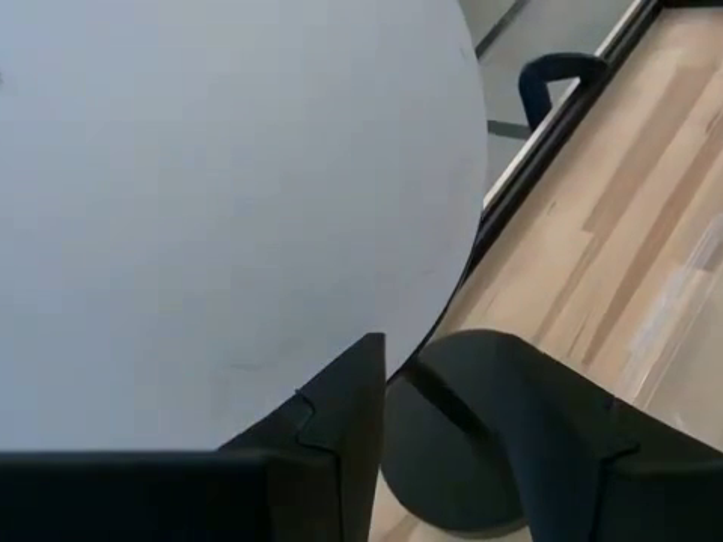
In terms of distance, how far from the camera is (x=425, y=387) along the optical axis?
29.8 centimetres

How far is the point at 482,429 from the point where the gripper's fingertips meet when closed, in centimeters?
26.8

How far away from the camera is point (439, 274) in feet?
0.467

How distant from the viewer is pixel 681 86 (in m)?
0.469

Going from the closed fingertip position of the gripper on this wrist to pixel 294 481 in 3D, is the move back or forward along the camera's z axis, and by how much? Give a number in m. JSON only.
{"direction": "back", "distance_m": 0.063}

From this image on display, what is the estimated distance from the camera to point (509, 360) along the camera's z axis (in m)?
0.091

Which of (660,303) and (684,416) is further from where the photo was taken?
(660,303)

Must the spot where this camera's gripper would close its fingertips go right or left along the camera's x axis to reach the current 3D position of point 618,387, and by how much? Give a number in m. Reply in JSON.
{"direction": "right", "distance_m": 0.169}

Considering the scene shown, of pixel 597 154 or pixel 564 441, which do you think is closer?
pixel 564 441

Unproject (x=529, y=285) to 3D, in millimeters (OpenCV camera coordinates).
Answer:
(152, 13, 429)

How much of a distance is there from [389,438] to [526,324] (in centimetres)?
15.0

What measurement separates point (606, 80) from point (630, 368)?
34.3 cm

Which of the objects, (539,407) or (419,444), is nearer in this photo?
(539,407)

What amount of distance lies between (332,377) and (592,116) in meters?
0.527

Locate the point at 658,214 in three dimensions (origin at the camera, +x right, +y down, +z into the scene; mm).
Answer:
(258, -49, 401)

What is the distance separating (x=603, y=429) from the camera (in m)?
0.062

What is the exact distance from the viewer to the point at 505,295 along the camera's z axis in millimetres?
436

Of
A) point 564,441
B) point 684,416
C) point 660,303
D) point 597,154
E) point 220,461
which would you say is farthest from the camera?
point 597,154

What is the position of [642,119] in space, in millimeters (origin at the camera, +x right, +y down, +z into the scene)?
(285, -154, 471)

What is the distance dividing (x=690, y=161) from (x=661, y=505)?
1.545 ft

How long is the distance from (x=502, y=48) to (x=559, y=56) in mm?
1710

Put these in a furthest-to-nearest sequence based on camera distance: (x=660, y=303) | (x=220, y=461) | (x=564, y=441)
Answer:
1. (x=660, y=303)
2. (x=564, y=441)
3. (x=220, y=461)

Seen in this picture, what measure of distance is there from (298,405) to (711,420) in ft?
1.108

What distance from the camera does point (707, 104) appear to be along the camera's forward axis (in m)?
0.441

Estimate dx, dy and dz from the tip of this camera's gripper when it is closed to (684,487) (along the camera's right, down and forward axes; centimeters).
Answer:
(1.2, 0.1, -6.4)

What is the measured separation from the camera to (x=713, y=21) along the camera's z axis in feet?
1.630

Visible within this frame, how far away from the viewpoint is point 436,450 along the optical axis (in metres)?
0.357
